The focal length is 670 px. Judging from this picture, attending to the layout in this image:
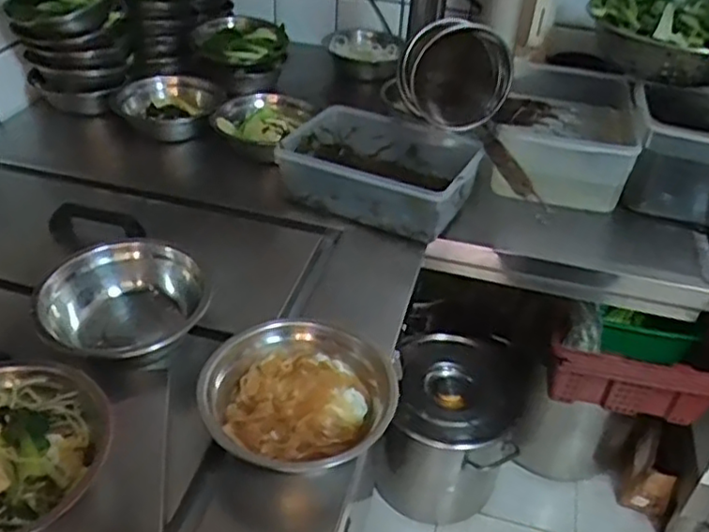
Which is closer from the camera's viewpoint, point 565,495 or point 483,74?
point 483,74

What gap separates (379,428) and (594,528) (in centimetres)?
103.7

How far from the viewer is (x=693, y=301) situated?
37.49 inches

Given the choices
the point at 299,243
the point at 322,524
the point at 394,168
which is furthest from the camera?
the point at 394,168

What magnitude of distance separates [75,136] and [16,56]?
0.523ft

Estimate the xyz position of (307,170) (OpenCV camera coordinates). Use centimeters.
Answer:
(-6.8, -13.7, 96.8)

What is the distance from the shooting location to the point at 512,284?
3.309 ft

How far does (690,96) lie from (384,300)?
0.66 meters

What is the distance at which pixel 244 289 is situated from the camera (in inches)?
41.71

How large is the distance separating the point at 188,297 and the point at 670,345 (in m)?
0.94

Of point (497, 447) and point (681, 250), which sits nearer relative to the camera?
point (681, 250)

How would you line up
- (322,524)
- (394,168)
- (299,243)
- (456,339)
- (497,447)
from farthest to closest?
(456,339), (497,447), (394,168), (299,243), (322,524)

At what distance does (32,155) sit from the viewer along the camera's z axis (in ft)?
4.08

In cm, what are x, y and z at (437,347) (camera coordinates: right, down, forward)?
(18.3, 17.9, 148.7)

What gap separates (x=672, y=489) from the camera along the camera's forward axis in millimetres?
1426

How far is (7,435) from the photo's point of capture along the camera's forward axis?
1.908 ft

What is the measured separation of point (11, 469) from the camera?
572 mm

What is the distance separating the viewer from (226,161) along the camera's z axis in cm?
122.3

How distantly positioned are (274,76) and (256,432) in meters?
0.84

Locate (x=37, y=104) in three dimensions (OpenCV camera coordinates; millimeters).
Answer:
(-570, -291, 1210)

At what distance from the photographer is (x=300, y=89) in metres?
1.39

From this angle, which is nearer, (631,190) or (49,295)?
(49,295)

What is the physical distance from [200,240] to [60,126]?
0.41 m
